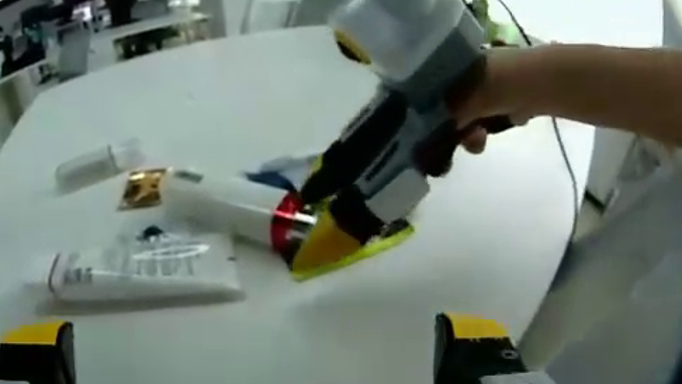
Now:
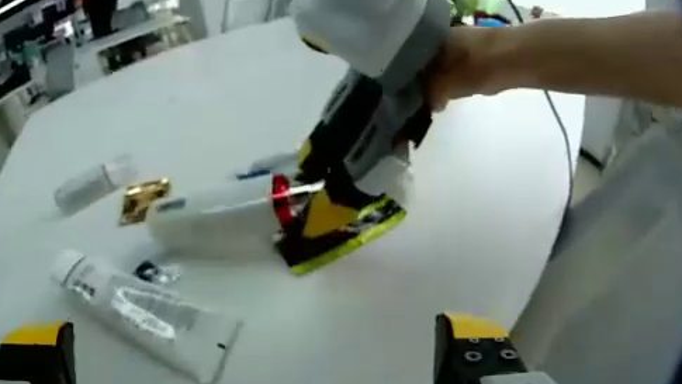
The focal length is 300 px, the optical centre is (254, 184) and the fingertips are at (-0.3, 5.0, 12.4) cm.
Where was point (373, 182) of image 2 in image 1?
[388, 196]
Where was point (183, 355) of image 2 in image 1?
[182, 352]
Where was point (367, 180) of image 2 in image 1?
[382, 194]
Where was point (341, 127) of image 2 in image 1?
[359, 145]
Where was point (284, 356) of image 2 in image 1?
[283, 362]
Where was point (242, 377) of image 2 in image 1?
[242, 378]
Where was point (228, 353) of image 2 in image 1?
[228, 352]
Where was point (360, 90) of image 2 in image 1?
[385, 110]
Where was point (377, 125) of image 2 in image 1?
[399, 142]
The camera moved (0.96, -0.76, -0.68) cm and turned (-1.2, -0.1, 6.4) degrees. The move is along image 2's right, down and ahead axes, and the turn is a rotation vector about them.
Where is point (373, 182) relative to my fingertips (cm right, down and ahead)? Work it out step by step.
In image 1: (388, 196)
Lens distortion: too large to triangulate
Depth ≈ 17.0 cm
Right of the camera ≈ 7.1 cm
Down from the camera ≈ -0.1 cm
From the fingertips = (right, down, depth) − fingertips = (7.1, -0.1, 17.0) − (-0.3, 5.0, 12.4) = (7.4, -5.1, 4.6) cm
If I closed now, would that point be between the fingertips? no
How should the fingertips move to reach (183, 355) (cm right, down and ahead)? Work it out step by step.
In image 1: (182, 352)
Lens distortion: too large to triangulate
Depth ≈ 18.3 cm
Right of the camera ≈ -5.0 cm
Down from the camera ≈ 12.1 cm
From the fingertips = (right, down, depth) − fingertips = (-5.0, 12.1, 18.3) − (-0.3, 5.0, 12.4) = (-4.7, 7.1, 5.9) cm
If I closed now, would that point be between the fingertips? no
